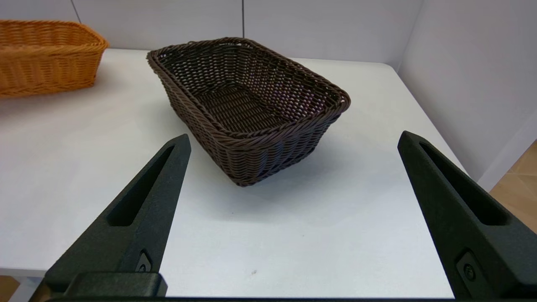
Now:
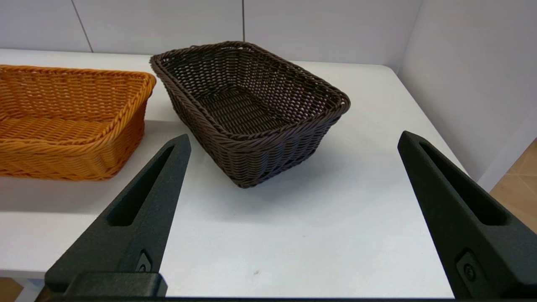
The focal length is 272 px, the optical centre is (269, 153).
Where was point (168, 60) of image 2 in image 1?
[166, 56]
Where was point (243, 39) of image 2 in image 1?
[242, 35]
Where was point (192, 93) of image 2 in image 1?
[190, 89]
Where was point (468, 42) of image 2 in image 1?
[469, 41]
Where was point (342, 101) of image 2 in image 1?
[342, 99]
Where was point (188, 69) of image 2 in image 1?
[185, 66]
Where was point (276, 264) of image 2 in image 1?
[274, 263]
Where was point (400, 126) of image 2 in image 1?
[400, 125]
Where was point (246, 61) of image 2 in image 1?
[244, 57]
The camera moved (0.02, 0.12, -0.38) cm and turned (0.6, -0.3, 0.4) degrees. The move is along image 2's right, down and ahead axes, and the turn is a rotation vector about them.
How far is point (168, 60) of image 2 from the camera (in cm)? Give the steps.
In image 1: (166, 56)
Lens distortion: small
Without the rotation = (166, 56) rotated by (-0.6, 0.3, -0.4) degrees = (167, 60)
Disparity in x = 167 - 168 = -1 px, too small to triangulate
Estimated depth ≈ 45.6 cm
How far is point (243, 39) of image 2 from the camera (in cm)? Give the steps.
In image 1: (242, 35)
Lens distortion: small
Without the rotation = (242, 35) rotated by (-0.6, 0.3, -0.4) degrees = (243, 39)
Disparity in x = 243 - 243 = 0 px, too small to triangulate
Estimated depth ≈ 67.1 cm
